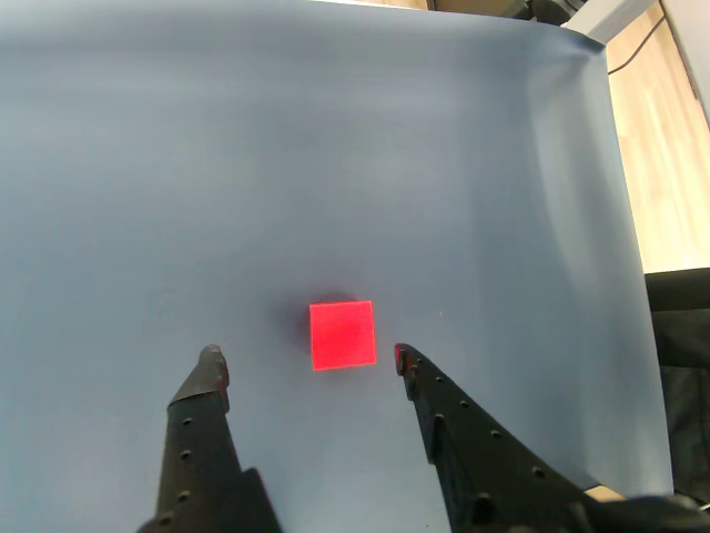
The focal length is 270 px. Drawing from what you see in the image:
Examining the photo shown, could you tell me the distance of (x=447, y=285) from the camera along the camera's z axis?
21.5 cm

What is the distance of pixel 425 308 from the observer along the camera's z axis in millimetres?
210

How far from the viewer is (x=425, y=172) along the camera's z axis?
226 millimetres

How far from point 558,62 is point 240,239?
1.078 feet

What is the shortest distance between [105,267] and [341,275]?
15.8 centimetres

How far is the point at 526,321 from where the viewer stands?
0.727 ft

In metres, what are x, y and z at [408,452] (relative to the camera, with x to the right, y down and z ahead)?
(0.044, 0.132, 0.194)

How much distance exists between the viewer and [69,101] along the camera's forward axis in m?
0.189

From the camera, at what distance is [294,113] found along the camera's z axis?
0.214m

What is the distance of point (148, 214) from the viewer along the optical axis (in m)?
0.189

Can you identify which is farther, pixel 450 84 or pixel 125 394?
pixel 450 84

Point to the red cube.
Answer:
[341,335]

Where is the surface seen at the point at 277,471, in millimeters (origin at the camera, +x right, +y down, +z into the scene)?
(-45, 134, 179)

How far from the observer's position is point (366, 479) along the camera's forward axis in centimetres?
18.7

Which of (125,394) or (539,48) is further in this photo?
(539,48)

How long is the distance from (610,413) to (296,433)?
250 millimetres

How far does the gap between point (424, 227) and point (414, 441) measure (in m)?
0.159
